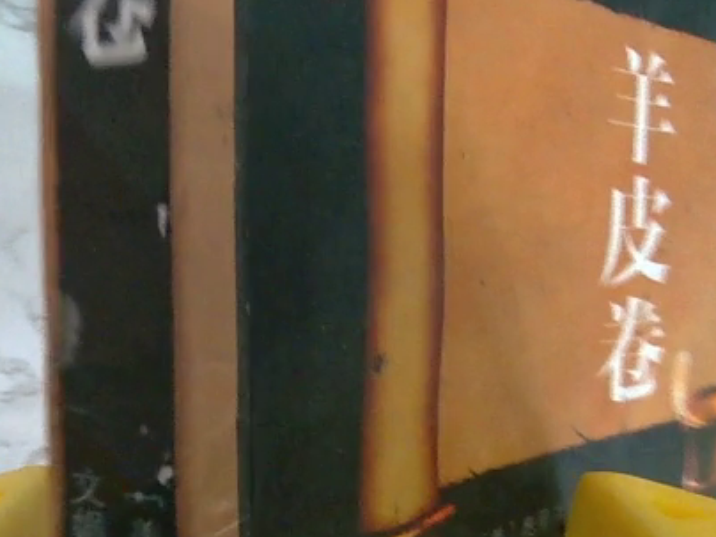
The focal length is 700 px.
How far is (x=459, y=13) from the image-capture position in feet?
0.259

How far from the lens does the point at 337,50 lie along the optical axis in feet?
0.226

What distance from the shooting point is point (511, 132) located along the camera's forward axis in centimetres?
8.4

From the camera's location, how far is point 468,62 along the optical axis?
0.262 ft

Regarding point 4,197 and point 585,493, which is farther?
point 4,197

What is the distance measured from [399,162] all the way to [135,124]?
0.092ft

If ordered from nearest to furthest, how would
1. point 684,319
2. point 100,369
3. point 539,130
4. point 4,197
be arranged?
point 100,369
point 539,130
point 684,319
point 4,197

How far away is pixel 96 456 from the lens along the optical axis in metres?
0.060

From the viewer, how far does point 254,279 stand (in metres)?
0.064

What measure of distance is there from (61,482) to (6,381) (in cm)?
23.2

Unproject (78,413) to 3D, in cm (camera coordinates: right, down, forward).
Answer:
(-2.5, 1.3, 6.0)

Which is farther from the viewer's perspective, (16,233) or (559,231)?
(16,233)

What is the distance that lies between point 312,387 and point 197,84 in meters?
0.031

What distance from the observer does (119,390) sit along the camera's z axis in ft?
0.195

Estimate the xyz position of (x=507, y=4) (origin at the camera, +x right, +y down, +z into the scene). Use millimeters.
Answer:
(17, -31, 83)

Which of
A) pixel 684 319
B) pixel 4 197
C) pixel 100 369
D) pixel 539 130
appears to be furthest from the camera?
pixel 4 197

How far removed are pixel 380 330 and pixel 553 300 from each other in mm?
29

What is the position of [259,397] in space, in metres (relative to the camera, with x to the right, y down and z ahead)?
(-0.009, 0.012, 0.066)

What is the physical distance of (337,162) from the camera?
7.0 cm

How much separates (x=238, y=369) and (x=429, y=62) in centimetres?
3.9

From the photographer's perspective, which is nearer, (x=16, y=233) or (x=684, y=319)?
(x=684, y=319)

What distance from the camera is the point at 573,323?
3.68 inches
